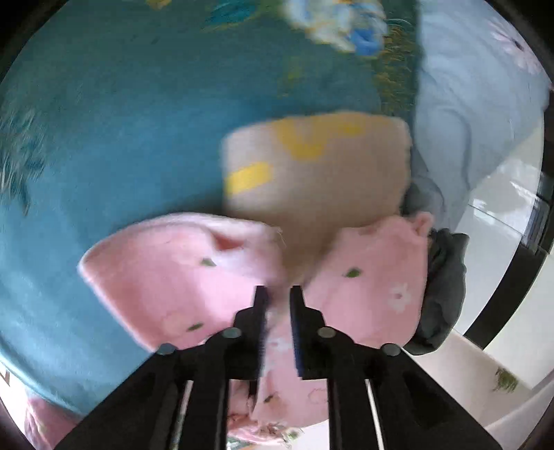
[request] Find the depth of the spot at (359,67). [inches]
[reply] 7 in.
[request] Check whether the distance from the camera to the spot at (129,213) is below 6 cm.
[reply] No.
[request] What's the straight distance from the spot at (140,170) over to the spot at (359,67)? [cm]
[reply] 27 cm.
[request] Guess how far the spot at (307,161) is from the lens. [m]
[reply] 0.15 m.
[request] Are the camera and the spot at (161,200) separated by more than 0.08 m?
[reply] Yes.
